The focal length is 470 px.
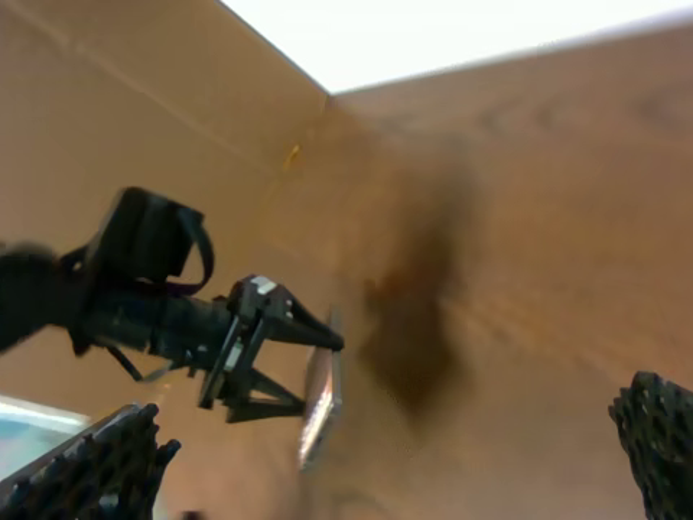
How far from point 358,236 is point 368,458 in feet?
1.001

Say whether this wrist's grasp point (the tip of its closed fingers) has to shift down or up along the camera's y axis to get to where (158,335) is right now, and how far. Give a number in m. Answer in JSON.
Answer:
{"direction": "down", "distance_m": 0.024}

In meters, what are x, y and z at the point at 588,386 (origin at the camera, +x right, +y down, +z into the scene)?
(0.178, 0.093, 0.335)

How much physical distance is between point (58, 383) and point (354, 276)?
2.108 feet

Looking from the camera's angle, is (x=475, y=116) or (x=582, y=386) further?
(x=475, y=116)

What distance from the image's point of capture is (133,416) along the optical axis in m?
0.093

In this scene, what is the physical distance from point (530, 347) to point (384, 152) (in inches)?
16.46

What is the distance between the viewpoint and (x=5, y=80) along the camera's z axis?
752 millimetres

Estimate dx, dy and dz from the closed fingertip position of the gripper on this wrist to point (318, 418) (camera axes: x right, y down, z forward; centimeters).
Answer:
(-2.8, 9.6, 29.4)

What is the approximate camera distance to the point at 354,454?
1.581 ft

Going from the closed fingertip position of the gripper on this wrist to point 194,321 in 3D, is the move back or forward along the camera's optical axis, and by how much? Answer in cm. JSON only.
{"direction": "forward", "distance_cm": 28.4}

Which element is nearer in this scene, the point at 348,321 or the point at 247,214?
the point at 348,321

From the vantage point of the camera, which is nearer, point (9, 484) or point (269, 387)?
point (9, 484)

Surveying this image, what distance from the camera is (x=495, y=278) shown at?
445mm

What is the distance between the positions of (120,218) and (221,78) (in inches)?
24.20

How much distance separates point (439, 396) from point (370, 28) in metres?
0.549

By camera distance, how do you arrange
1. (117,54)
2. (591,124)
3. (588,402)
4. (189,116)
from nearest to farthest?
(588,402)
(591,124)
(117,54)
(189,116)

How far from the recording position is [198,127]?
0.890 meters

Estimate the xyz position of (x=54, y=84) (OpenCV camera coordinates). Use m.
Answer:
(-0.475, -0.286, 0.780)

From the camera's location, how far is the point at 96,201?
2.760 feet

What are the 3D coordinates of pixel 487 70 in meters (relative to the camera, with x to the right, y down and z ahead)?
(0.188, -0.254, 0.613)

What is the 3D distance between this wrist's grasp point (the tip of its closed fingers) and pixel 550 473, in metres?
0.298

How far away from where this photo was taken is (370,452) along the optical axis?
1.533 feet

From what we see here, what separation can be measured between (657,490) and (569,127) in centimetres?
46.0

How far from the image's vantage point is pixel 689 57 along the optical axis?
39.1 centimetres

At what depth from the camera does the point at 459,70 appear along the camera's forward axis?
66.4 centimetres

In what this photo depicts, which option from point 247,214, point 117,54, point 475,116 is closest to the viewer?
point 475,116
